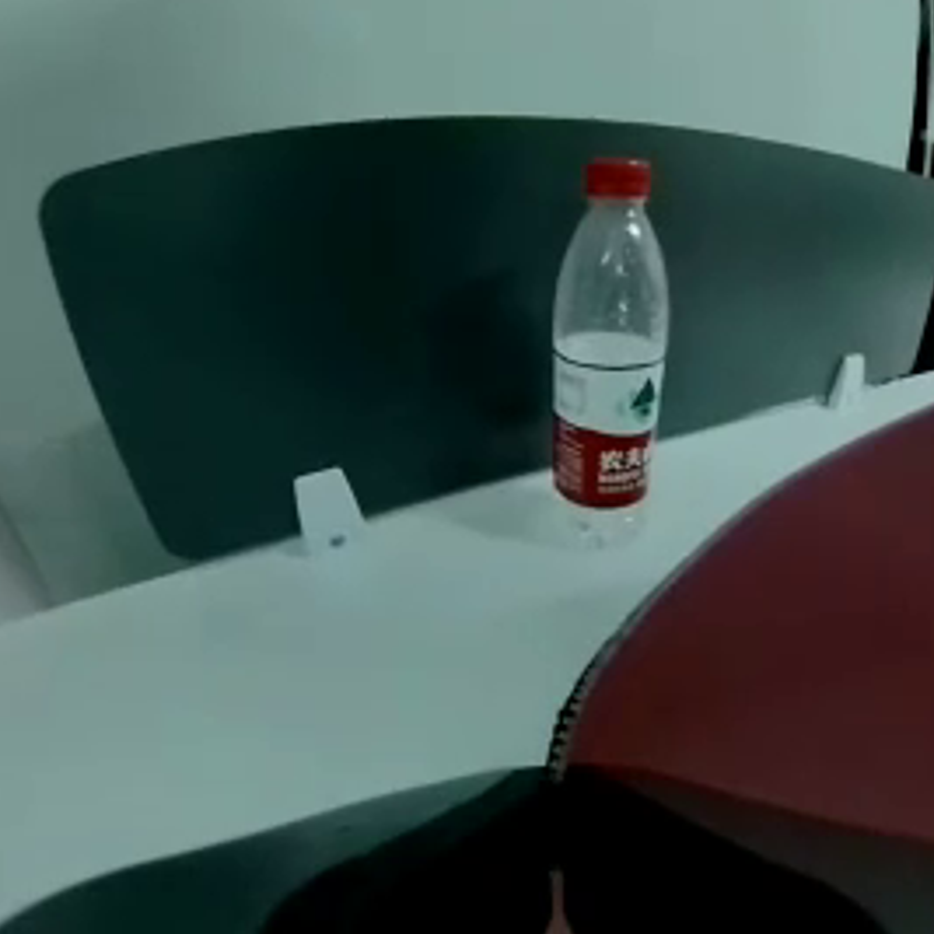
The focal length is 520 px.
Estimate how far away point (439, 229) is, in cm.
28.1
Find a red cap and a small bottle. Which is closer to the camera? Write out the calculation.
Red cap: pixel (613, 180), depth ~ 23.4 cm
Small bottle: pixel (613, 299), depth ~ 25.9 cm
Depths: 23.4 < 25.9
Closer to the camera: red cap
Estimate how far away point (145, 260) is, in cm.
21.5
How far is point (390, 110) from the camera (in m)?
0.375
